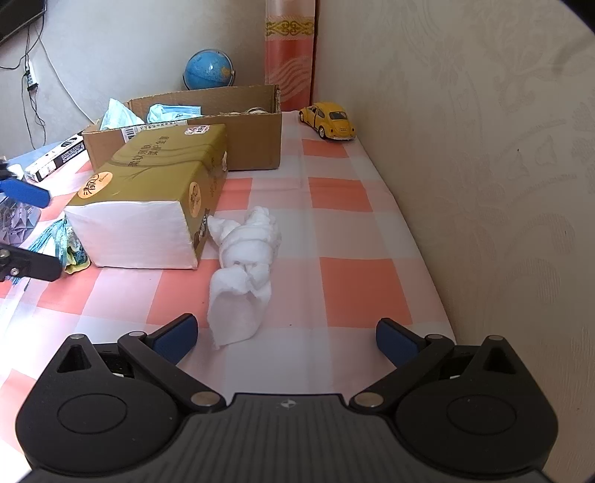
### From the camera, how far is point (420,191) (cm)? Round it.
21 centimeters

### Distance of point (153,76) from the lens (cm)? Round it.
97 centimeters

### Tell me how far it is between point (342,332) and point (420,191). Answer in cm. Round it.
14 centimeters

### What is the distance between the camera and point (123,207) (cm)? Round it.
14 centimeters

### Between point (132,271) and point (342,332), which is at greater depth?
point (132,271)

